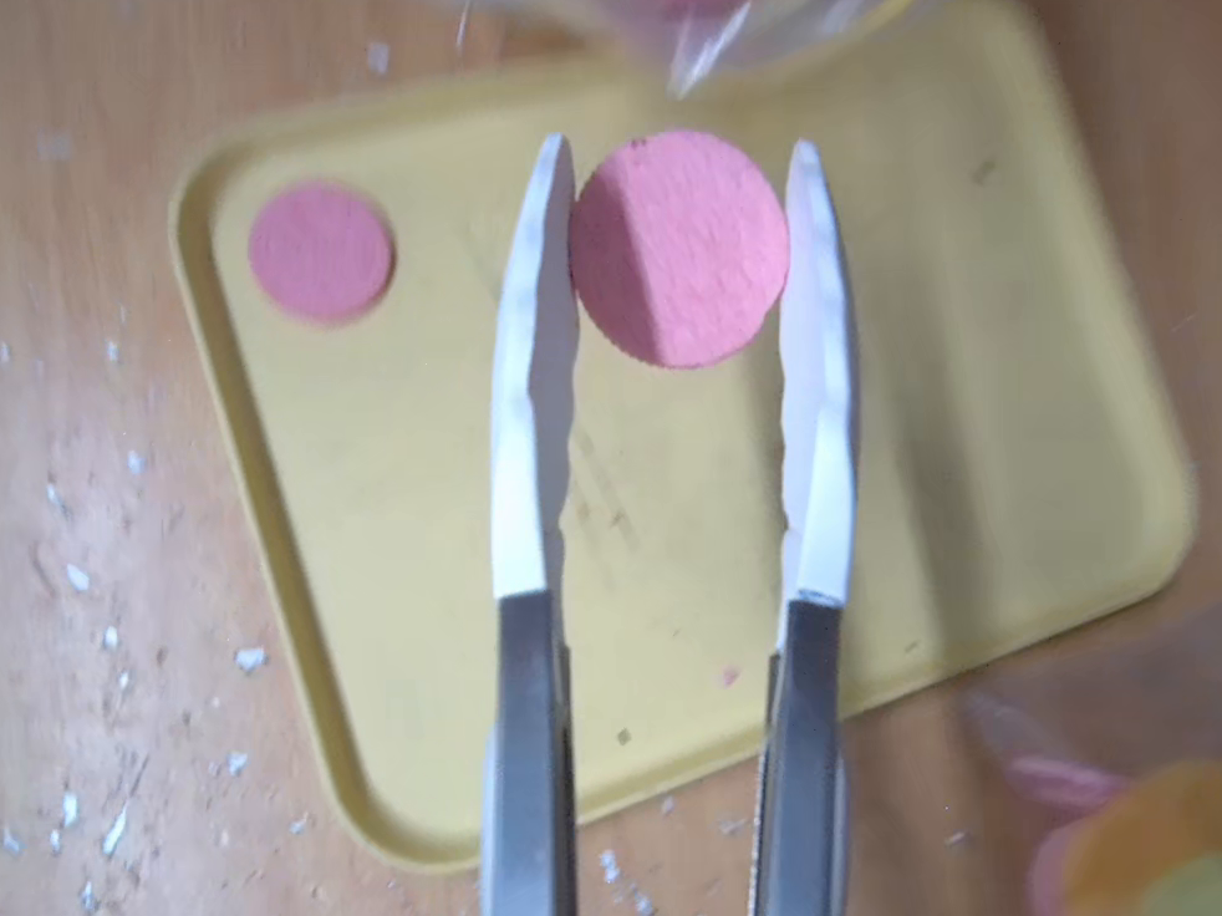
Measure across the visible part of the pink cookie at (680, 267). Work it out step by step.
Real span ~ 3.5 cm
Opposite edges: (680, 130), (680, 369)
Span in the image = 369 - 130 = 239 px
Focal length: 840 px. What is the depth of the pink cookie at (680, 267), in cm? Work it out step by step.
Distance = focal length * real span / span in the image = 840 * 3.5 / 239 = 12.3 cm
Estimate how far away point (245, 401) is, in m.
0.258
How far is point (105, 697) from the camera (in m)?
0.246
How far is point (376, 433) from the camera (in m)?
0.265
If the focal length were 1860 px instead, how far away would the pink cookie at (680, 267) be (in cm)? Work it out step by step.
Distance = focal length * real span / span in the image = 1860 * 3.5 / 239 = 27.2 cm
